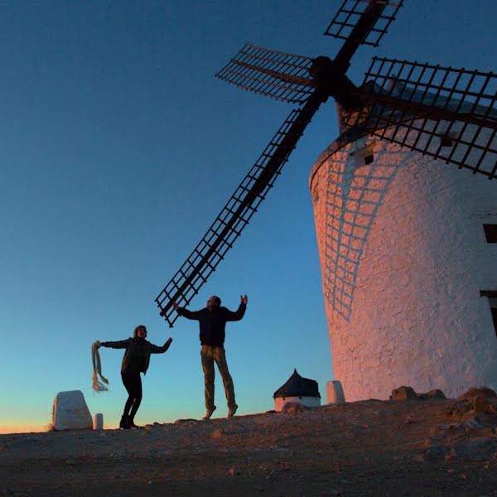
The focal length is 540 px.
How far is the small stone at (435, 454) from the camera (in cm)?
493.4
